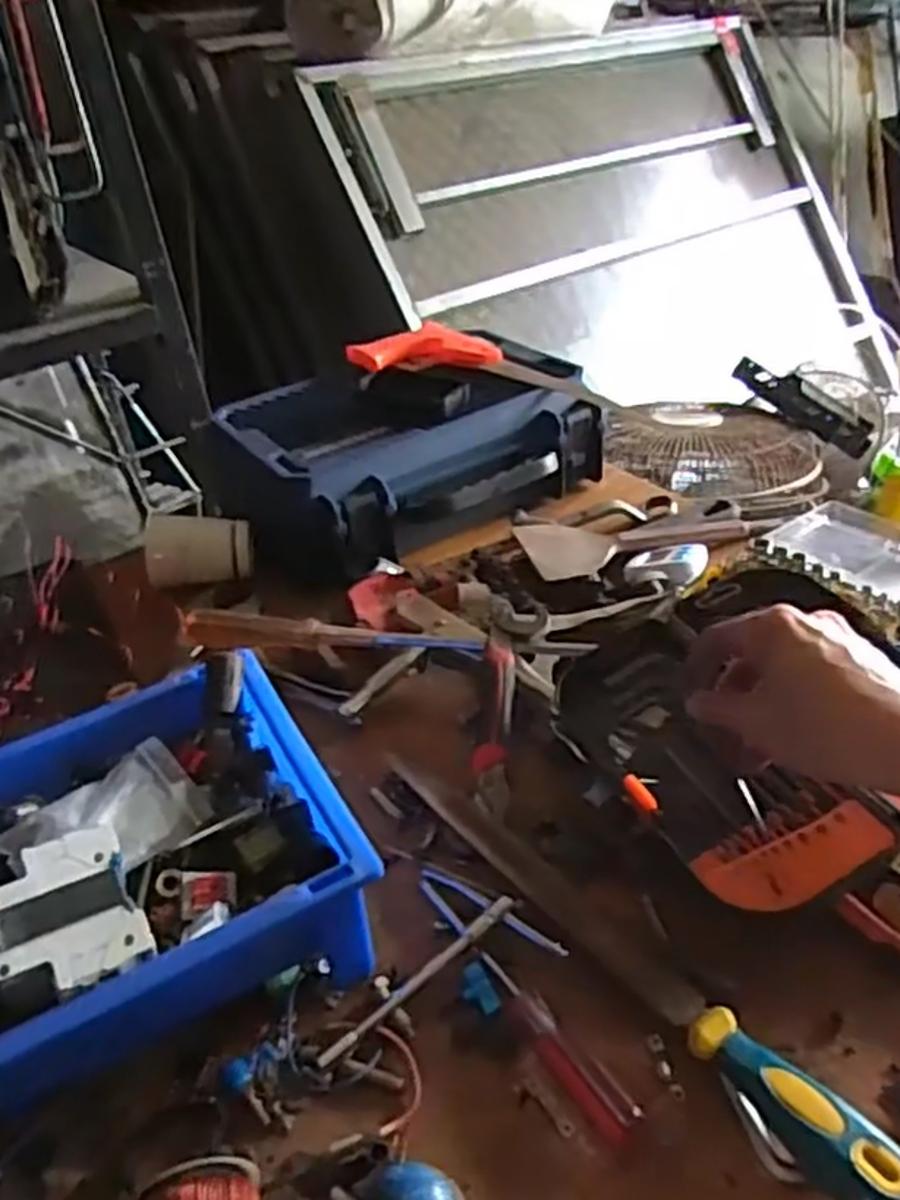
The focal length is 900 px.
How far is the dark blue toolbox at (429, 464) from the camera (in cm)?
86.9
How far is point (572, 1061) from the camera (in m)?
0.434
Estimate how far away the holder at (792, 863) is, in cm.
46.0
